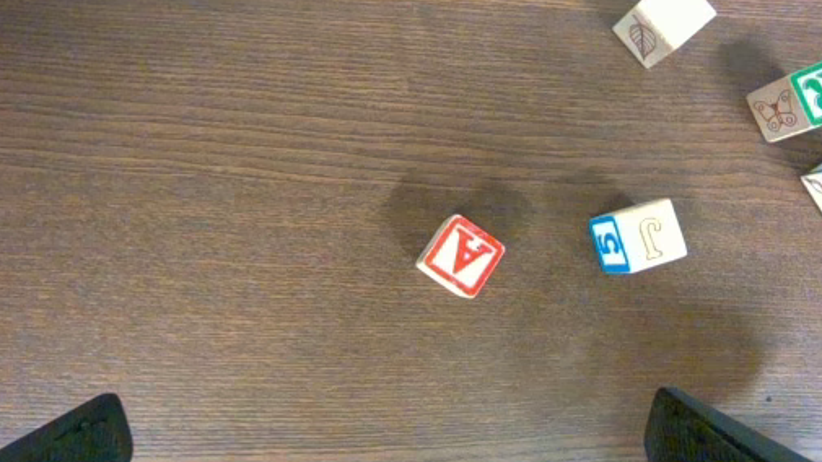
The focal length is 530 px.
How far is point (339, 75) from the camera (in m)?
0.287
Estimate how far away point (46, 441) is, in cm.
7.3
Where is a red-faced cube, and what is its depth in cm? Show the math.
Location: (461, 256)
Edges: (433, 237), (489, 275)
Size in the image = √((489 − 433)² + (275 − 237)²) = 68 px
Actual size ≈ 3.2 cm
Depth = focal length × actual size ÷ size in the image = 530 × 3.2 ÷ 68 = 24.9 cm
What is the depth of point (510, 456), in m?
0.274
